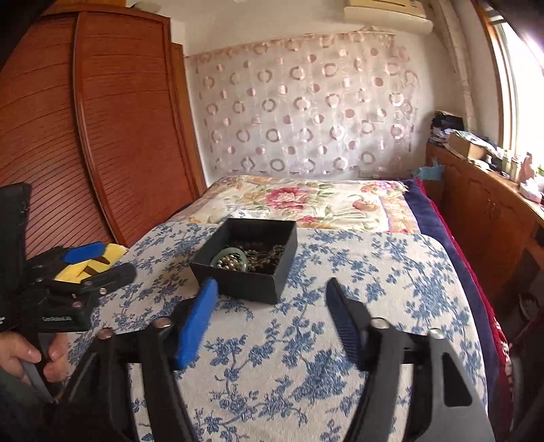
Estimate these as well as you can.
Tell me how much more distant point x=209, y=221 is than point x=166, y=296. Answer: ~2.5 feet
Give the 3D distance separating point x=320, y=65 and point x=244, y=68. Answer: ~2.5 feet
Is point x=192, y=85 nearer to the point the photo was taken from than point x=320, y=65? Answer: no
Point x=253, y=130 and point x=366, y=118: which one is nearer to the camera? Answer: point x=366, y=118
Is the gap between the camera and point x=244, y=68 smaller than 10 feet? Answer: yes
